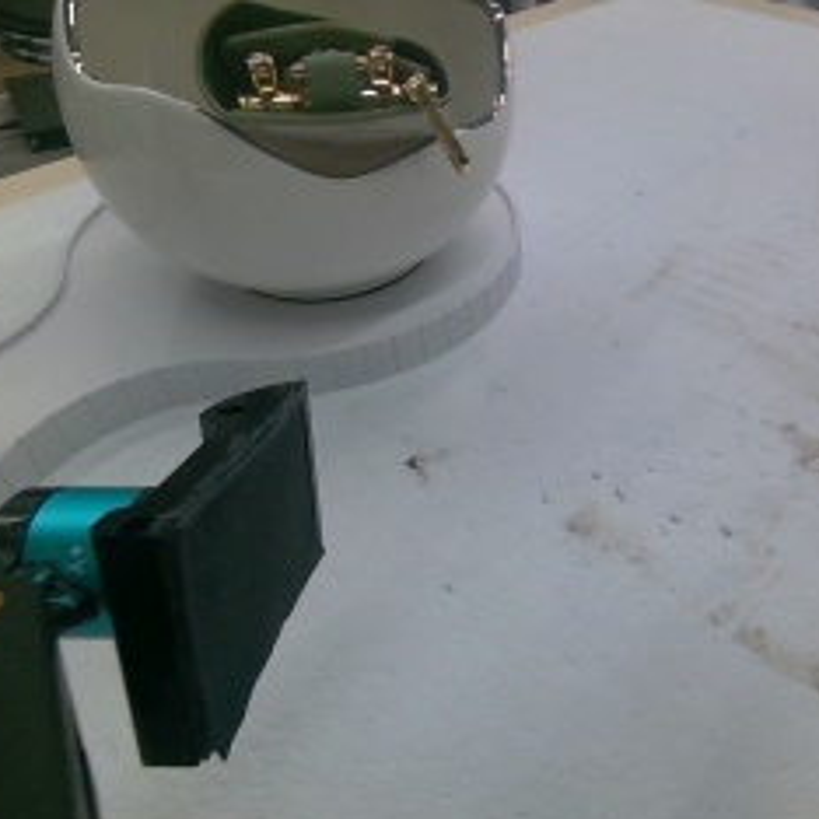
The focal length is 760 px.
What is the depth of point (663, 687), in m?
0.17
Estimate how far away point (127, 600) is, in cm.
7.1
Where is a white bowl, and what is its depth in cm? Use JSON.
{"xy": [295, 218], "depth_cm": 20.5}
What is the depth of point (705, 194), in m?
0.36
